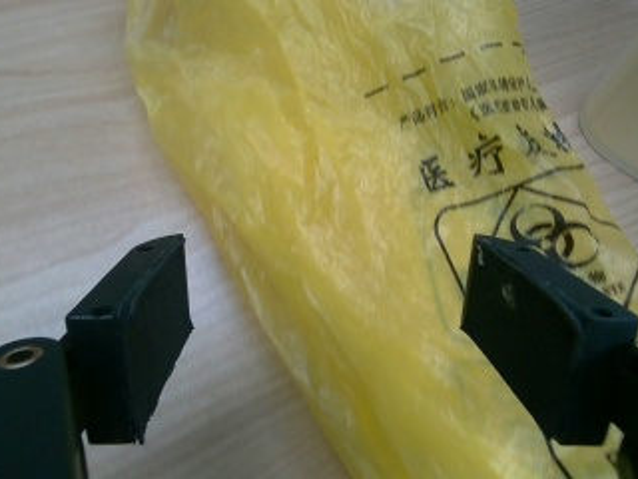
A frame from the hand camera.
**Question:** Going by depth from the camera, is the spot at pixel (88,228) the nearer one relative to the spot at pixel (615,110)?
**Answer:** yes

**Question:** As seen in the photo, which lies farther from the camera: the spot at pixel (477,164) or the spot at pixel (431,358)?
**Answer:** spot at pixel (477,164)

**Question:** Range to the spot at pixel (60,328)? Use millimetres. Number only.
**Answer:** 127

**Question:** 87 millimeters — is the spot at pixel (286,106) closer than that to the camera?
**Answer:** no

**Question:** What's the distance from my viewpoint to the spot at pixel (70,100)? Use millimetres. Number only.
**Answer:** 168

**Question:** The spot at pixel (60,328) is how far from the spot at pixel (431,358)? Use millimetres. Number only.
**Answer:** 116

